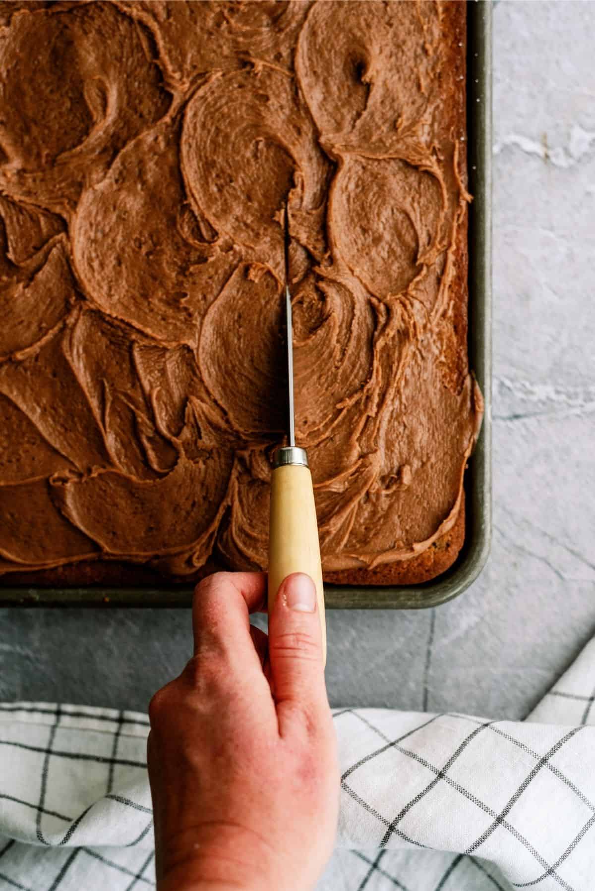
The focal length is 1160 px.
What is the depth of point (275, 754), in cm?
47.5
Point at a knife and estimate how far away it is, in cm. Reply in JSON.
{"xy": [293, 501], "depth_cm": 52.6}
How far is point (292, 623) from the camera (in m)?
0.496
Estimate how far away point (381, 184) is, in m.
0.611
